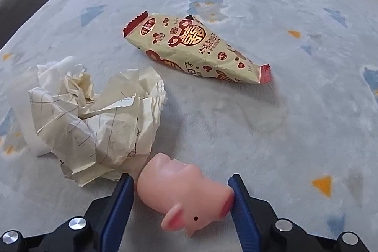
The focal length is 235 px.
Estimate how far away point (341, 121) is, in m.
0.153
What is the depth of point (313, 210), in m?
0.116
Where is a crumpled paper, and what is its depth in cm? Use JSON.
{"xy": [100, 117], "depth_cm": 11.3}
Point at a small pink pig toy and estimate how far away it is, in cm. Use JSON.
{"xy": [181, 197], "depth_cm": 10.1}
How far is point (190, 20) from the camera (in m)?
0.181
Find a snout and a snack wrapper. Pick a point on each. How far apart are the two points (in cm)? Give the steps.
Snout: pixel (227, 202), depth ≈ 10.2 cm
Snack wrapper: pixel (196, 48), depth ≈ 16.9 cm
Difference in the image plane ≈ 9.2 cm
Depth difference = 16.9 - 10.2 = 6.7 cm
Distance = √(difference in the image plane² + depth difference²) = √(9.2² + 6.7²) = 11.4 cm
